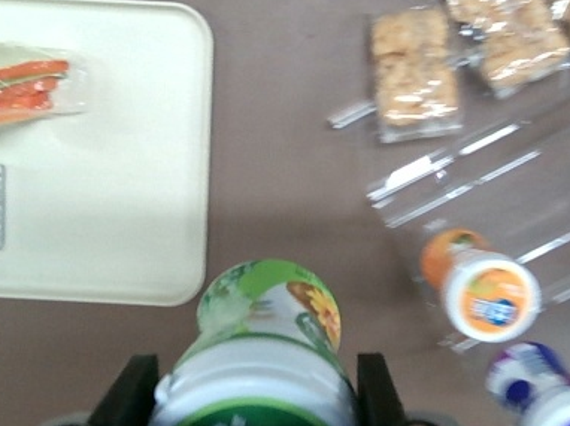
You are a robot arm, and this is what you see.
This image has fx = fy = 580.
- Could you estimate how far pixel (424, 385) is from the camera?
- about 21.8 inches
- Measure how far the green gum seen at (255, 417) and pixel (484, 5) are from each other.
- about 16.7 inches
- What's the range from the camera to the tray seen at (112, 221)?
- about 20.5 inches
